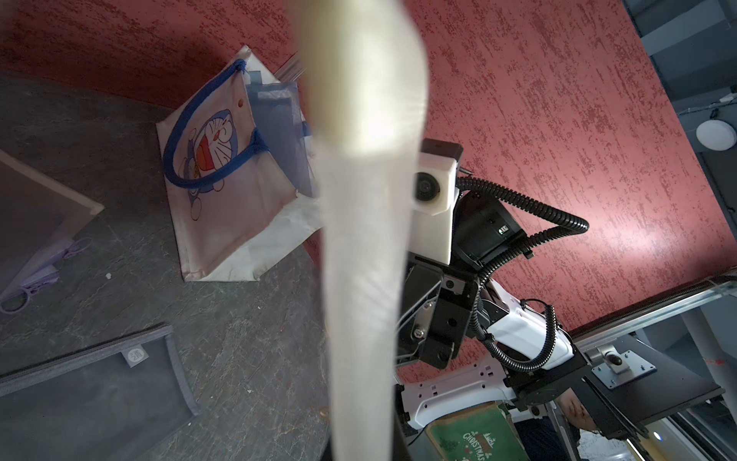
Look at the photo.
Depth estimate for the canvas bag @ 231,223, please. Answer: ~0.394 metres
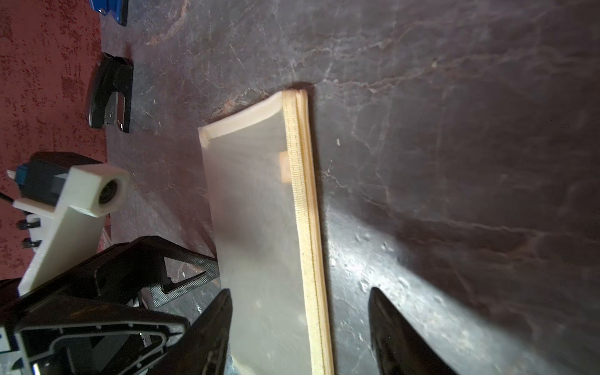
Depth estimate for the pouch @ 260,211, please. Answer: ~0.171 metres
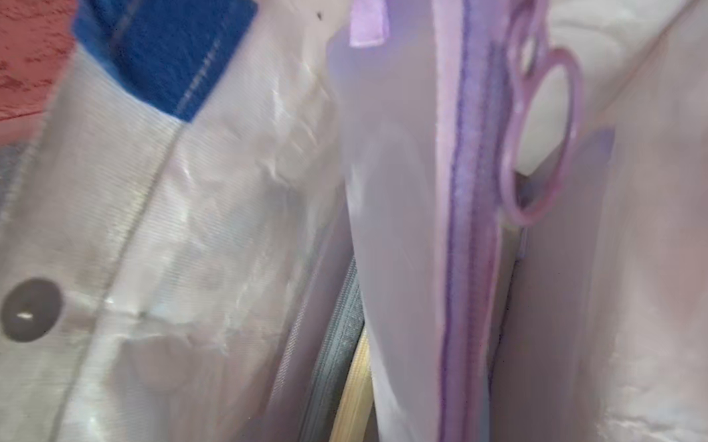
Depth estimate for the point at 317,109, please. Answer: ~0.184 metres
